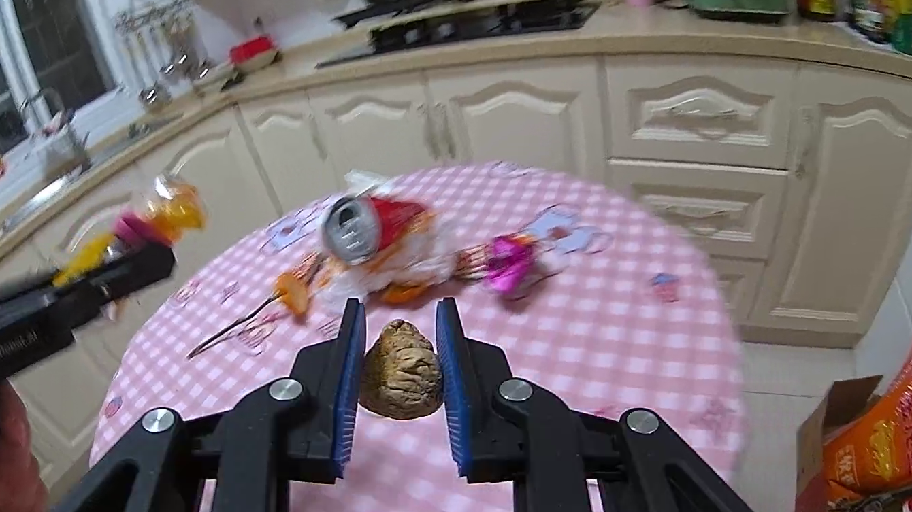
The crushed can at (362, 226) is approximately 4.8 centimetres in width.
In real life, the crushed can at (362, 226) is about 7.0 centimetres long.
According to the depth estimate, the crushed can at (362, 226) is 32.8 centimetres from the camera.
